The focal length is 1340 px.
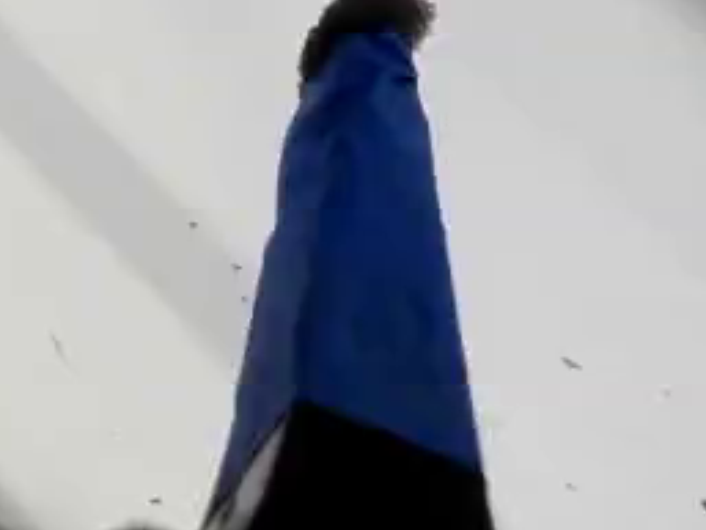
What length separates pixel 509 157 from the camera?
0.254 meters

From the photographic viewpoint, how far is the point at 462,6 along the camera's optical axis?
0.786ft

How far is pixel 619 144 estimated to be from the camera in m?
0.242

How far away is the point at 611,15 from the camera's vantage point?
0.751ft

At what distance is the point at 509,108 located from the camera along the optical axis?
0.813 feet

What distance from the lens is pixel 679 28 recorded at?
8.86 inches

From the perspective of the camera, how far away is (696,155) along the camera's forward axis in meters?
0.237

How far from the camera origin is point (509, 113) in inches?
9.79

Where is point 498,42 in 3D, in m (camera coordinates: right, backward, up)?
(0.026, -0.241, 0.040)

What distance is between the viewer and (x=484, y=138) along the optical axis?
254 millimetres
